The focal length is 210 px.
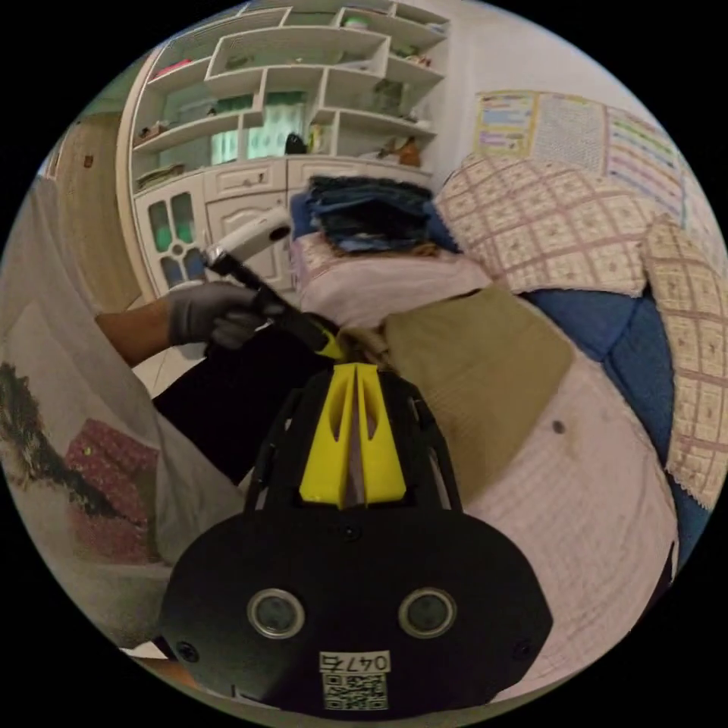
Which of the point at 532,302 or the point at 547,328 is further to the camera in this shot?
the point at 532,302

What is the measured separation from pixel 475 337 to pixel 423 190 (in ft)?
1.838

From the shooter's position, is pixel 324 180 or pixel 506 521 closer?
pixel 506 521

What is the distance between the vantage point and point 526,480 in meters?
0.182

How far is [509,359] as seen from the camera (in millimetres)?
248

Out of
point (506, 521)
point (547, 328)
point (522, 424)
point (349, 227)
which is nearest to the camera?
point (506, 521)

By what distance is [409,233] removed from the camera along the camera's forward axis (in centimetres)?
62.9

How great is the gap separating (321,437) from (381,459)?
0.93 inches

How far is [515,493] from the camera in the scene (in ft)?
0.564

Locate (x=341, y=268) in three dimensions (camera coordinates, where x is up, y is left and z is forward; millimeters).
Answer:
(260, 62, 517)

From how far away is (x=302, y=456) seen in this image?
69mm

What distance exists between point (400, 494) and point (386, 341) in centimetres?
21.0

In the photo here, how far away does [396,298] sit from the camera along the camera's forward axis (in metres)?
0.419

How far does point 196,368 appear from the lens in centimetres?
27.8

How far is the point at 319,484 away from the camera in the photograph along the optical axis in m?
0.061

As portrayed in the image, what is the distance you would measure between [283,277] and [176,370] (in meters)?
0.864

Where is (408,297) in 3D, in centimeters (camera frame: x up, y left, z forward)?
(14.7, -9.0, 42.5)

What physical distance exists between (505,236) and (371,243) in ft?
1.460

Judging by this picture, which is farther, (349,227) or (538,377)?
(349,227)

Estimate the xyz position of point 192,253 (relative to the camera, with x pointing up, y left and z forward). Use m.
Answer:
(0.673, 1.017, 0.893)

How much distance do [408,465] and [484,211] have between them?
893 millimetres

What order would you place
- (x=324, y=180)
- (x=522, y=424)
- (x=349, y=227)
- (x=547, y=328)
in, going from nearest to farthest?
1. (x=522, y=424)
2. (x=547, y=328)
3. (x=324, y=180)
4. (x=349, y=227)

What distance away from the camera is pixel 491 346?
0.860 ft
